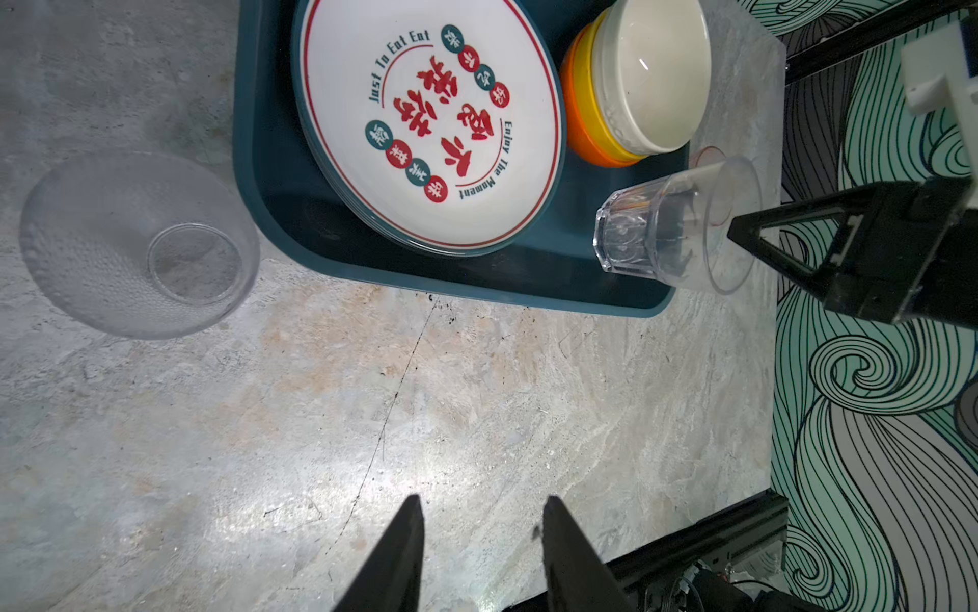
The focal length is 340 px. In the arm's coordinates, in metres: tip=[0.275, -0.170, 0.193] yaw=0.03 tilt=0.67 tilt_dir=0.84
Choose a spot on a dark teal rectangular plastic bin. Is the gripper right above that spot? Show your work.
Dark teal rectangular plastic bin: pixel (545, 273)
Spot straight below the gripper: (358, 388)
Gap right in the image: about 0.174 m
Gap up in the image: about 0.089 m
Image right, in the arm's axes = (cos(yaw), sin(yaw)) = (cos(0.03), sin(0.03)) = (1.000, 0.030)
Image up, in the arm's axes = (-sin(yaw), cos(yaw)) = (-0.030, 1.000)
Move = gap right * image right + gap up * image up = 0.174 * (1.000, 0.030) + 0.089 * (-0.030, 1.000) = (0.171, 0.094) m
New position = tip + move = (0.275, -0.170) + (0.171, 0.094) = (0.446, -0.076) m
Distance to move = sqrt(0.171^2 + 0.094^2) = 0.195 m
Lined up (within 0.02 m)? 0.195 >= 0.02, so no
